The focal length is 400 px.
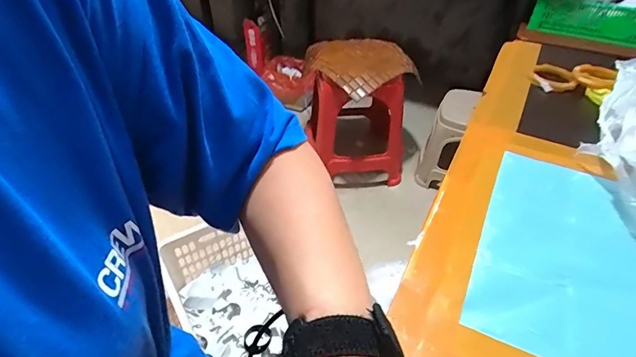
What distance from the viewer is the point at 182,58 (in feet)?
0.70

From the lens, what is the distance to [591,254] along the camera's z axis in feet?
1.09

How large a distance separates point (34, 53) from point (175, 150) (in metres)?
0.09

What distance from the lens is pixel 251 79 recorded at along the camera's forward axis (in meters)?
0.27

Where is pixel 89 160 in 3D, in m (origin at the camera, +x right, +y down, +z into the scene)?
(-0.108, -0.009, 0.187)

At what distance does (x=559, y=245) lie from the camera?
341 millimetres

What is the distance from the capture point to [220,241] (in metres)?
1.07

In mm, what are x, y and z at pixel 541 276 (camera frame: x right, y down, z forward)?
(179, 79, 316)

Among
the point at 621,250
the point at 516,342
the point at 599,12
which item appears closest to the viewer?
the point at 516,342

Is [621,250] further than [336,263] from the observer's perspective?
Yes

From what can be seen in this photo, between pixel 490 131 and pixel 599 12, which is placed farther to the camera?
pixel 599 12

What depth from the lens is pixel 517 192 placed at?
0.38 m

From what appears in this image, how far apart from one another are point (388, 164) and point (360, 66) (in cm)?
35.2

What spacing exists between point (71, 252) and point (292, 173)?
139 millimetres

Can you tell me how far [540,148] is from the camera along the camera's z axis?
42.6cm

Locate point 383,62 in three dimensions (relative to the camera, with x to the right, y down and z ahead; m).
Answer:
(0.199, -0.354, 1.210)

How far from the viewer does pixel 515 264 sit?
0.33 m

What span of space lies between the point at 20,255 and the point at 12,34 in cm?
8.5

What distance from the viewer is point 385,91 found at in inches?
48.42

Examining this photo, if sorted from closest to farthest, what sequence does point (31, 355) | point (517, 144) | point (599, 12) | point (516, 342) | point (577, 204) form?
1. point (31, 355)
2. point (516, 342)
3. point (577, 204)
4. point (517, 144)
5. point (599, 12)

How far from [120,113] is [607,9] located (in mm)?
1328

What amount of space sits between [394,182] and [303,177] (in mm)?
1232

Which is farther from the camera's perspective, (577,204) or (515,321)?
(577,204)
